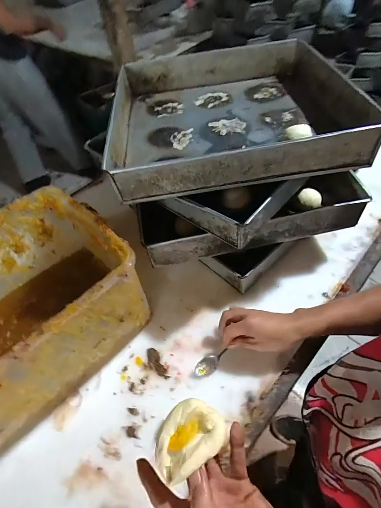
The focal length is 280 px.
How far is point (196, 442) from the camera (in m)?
0.259
